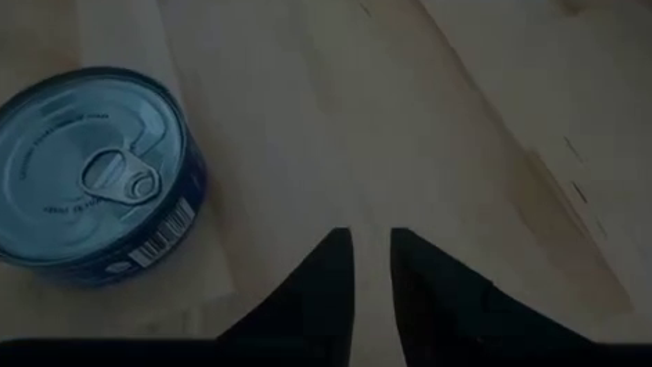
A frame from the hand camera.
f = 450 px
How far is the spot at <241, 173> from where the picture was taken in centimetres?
approximately 19.7cm
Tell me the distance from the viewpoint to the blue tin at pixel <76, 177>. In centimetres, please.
approximately 16.4cm
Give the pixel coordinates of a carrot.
I'd need a view that shows the carrot, and this one doesn't.
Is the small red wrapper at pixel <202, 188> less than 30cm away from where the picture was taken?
I can't find the small red wrapper in this picture.
